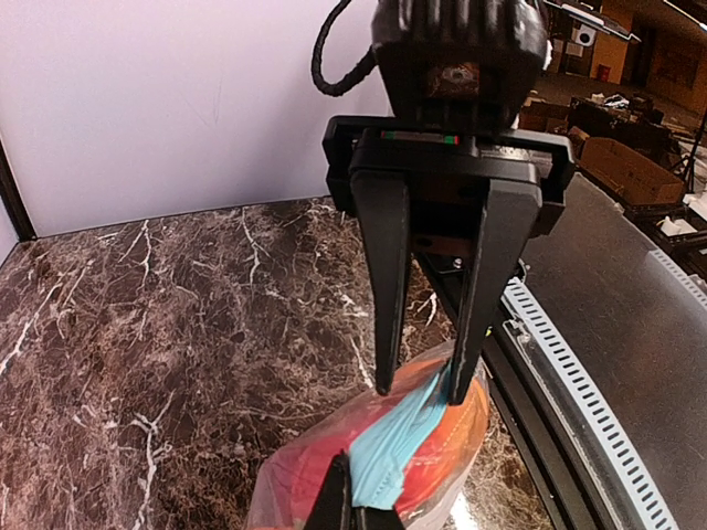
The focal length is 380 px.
depth to the spot at pixel (225,86): 56.1 centimeters.
real distance the spot at pixel (225,86) to the spot at pixel (104,52): 22.7 centimeters.
depth to the spot at pixel (525,85): 7.4 centimeters.
depth of the spot at pixel (94,473): 26.1 centimeters.
the spot at pixel (104,52) z-depth: 46.9 centimeters.
